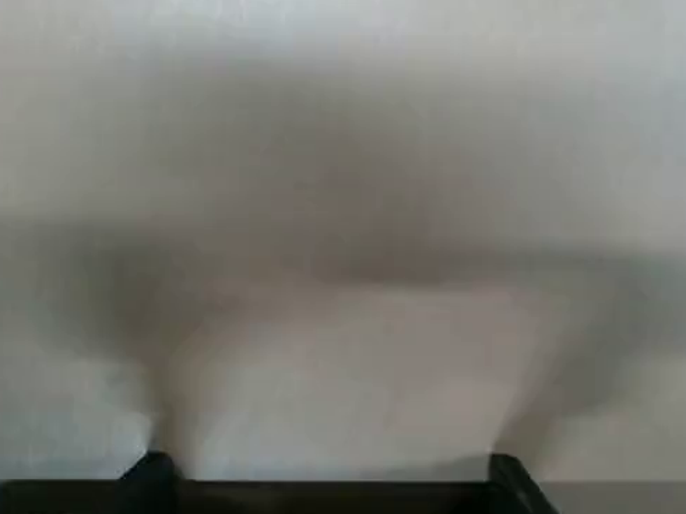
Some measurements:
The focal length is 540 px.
* **distance camera to the surface at column 264, row 80 (inches):** 4.6
* **camera range to the surface at column 565, row 379 (inches):** 5.2
* **the surface at column 164, row 105 distance from viewpoint (inches):** 4.7
* **depth reading for the surface at column 544, row 437 (inches):** 5.3
